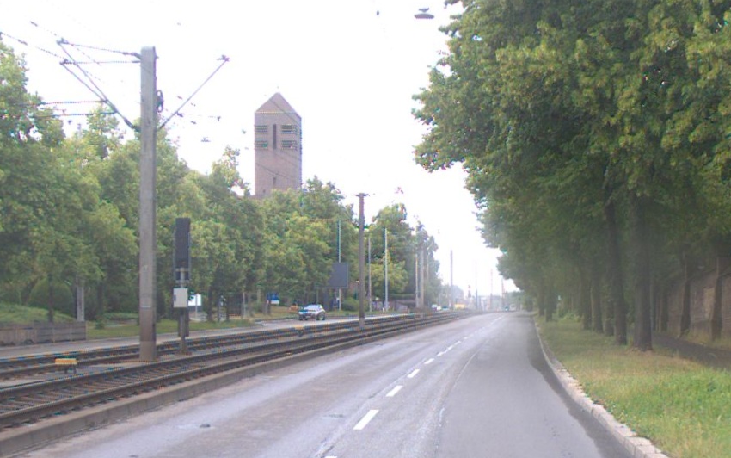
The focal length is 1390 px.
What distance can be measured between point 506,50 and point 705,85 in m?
4.65

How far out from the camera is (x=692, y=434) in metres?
12.9

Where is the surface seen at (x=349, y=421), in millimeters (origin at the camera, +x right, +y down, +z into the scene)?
(-204, 2387, 18048)

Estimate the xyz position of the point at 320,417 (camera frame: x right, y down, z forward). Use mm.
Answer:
(-598, 2410, 18719)

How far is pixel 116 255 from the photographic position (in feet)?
219

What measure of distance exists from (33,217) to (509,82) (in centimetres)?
2805

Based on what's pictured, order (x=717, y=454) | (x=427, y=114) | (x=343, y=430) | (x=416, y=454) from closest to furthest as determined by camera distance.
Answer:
(x=717, y=454) < (x=416, y=454) < (x=343, y=430) < (x=427, y=114)

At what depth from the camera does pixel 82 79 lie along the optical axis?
117 ft

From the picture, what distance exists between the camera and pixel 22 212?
55.3 meters

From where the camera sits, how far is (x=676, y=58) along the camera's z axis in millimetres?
32272

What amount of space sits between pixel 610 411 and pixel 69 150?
164 feet

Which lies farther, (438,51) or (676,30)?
(438,51)

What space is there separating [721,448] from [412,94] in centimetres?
2561

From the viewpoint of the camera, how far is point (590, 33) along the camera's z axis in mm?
33892

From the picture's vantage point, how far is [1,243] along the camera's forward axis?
55904 mm

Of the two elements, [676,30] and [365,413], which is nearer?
[365,413]

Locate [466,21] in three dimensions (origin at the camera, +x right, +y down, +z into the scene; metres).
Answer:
(2.74, -5.32, 37.58)

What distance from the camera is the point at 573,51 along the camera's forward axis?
33.4m

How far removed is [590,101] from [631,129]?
1166 millimetres

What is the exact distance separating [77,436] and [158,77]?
67.0 ft

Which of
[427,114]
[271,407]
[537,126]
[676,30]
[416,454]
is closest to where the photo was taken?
[416,454]

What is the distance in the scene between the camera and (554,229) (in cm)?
5977

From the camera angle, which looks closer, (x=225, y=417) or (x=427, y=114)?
(x=225, y=417)
